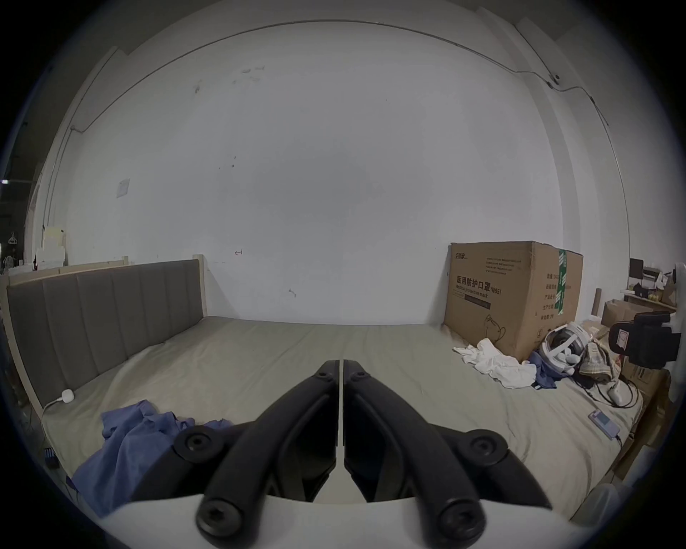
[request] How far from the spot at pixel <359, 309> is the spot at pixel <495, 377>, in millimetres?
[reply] 781 millimetres
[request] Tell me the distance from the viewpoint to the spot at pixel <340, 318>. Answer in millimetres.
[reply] 1144 millimetres
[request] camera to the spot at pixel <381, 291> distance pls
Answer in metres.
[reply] 1.135 metres
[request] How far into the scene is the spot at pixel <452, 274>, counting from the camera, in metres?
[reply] 1.089 metres
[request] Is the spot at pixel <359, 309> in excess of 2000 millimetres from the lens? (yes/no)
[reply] no
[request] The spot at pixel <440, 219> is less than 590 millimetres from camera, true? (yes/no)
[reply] no
